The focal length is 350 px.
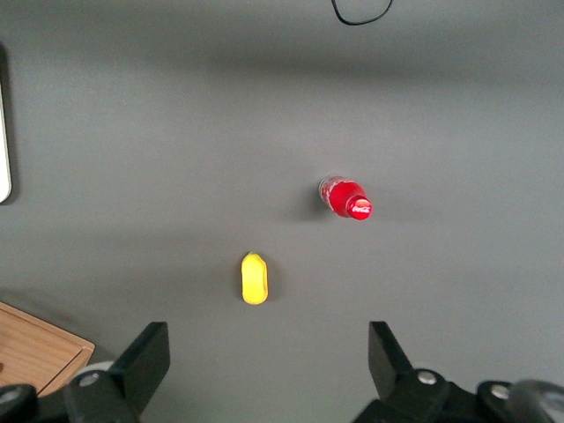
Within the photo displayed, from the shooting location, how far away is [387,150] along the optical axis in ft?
1.93

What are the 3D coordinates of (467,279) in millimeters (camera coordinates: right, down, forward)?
(329, 130, 642)

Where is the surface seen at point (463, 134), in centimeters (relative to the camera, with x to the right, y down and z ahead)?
(29.7, -12.6, 59.2)

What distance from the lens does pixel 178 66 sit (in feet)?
1.80

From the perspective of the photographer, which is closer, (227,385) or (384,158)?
(384,158)

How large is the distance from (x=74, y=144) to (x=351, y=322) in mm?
562

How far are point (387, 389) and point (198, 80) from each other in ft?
1.77

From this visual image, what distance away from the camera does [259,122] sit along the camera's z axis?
0.57 meters

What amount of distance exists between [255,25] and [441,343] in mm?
651

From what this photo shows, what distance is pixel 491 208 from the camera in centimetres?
61.8

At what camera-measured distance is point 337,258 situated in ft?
2.03

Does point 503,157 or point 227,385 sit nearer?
point 503,157

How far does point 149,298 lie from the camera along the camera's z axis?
618 millimetres

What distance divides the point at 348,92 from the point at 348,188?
0.19 metres

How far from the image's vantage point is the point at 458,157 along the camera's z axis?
1.960 feet

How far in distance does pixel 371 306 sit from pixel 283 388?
0.754ft

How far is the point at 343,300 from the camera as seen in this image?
0.64 meters

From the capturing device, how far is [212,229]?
0.60m

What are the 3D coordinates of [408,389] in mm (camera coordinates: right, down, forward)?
(34, 52, 100)

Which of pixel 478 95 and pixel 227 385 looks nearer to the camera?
pixel 478 95

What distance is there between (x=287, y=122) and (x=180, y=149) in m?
0.18
